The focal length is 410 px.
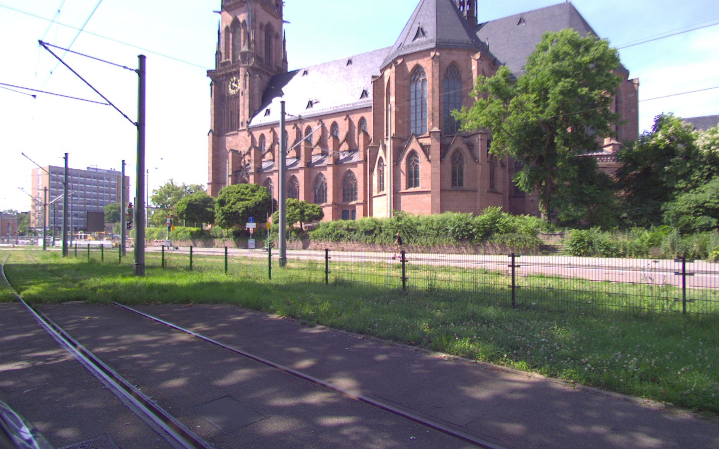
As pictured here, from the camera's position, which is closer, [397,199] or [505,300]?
[505,300]

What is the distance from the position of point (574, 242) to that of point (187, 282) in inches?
997

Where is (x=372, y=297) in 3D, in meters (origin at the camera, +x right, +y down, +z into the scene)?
(0.30, 1.64, 9.46)

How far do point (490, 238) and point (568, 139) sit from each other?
371 inches

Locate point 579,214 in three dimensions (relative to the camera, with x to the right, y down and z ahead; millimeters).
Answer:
(16375, -700, 30803)

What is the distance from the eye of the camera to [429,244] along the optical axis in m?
33.8

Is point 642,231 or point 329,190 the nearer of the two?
point 642,231

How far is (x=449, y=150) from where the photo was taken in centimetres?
4153

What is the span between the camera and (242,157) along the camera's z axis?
7429cm

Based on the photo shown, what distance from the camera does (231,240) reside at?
53117 mm

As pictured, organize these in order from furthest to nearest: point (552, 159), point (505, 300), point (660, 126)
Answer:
point (552, 159) → point (660, 126) → point (505, 300)

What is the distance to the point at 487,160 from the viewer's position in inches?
1685

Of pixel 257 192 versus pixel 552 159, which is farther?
pixel 257 192

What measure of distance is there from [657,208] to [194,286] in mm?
32788

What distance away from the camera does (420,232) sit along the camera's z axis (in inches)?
1367

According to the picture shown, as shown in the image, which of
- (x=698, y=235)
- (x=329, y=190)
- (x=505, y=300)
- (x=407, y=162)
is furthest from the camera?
(x=329, y=190)

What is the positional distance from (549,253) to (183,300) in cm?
2708

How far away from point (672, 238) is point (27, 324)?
31020 millimetres

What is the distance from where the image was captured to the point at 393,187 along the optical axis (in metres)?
43.1

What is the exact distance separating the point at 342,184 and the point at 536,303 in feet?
170

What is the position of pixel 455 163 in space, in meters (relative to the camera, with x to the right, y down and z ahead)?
(9.68, -6.04, 41.84)

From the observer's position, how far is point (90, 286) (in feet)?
39.4

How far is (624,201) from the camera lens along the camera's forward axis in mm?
31868
